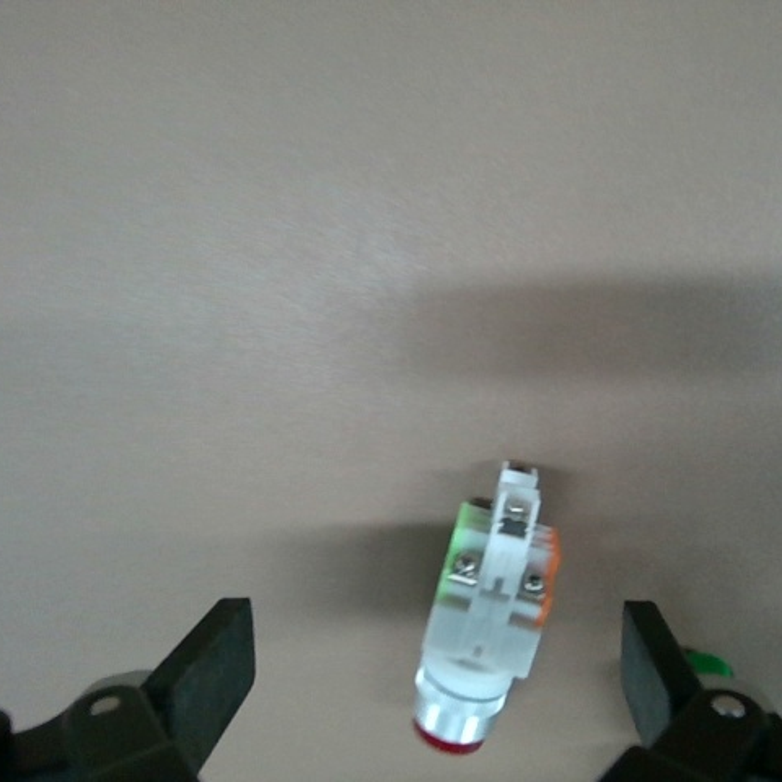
How wide does the hand have to open to take the red button? I need it in centimeters. No need to be exact. Don't use digits.
=> Three centimetres
Whats the length of the red button
I need it in centimeters. No need to be exact. Don't use digits.
=> Eight centimetres
Distance of the red button from the lens? I need it in centimeters. No need to be exact. Don't use digits.
=> Seventeen centimetres
